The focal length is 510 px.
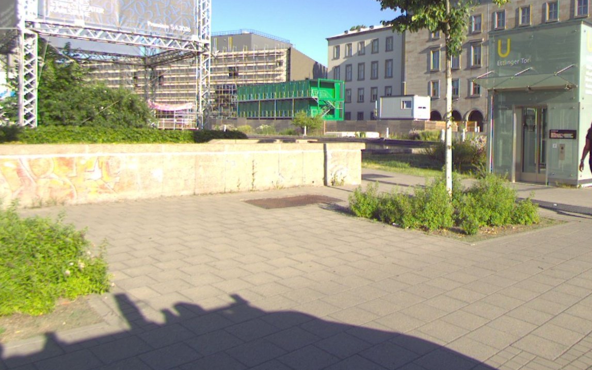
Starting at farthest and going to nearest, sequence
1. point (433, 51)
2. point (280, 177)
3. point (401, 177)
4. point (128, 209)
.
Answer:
point (433, 51) > point (401, 177) > point (280, 177) > point (128, 209)

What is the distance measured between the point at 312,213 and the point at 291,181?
3.10m

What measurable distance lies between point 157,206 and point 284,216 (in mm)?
2109

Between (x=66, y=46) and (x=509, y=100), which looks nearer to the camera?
(x=509, y=100)

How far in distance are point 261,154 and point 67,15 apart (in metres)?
7.69

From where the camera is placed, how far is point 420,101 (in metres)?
61.1

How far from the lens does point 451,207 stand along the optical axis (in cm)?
759

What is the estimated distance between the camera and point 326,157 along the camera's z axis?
1151 cm

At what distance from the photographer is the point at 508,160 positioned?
14.2 m

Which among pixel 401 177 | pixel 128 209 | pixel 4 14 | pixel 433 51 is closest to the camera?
pixel 128 209

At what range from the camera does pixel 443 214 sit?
23.4ft

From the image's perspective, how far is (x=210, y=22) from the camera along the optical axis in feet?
54.8

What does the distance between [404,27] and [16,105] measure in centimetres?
1159

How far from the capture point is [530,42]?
1330 centimetres

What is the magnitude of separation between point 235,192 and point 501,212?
492cm

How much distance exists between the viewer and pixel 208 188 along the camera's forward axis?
391 inches

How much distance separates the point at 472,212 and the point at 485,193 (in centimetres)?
59

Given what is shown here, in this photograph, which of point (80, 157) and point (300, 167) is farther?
point (300, 167)

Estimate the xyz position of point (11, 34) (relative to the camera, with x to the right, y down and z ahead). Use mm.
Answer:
(-8015, -4157, 15330)

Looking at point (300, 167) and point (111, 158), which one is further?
point (300, 167)

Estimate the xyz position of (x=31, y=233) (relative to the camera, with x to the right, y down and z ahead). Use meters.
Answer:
(-3.04, 0.52, 6.45)

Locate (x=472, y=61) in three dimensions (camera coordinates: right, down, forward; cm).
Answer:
(2379, -1605, 6592)

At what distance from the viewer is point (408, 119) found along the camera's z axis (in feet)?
196
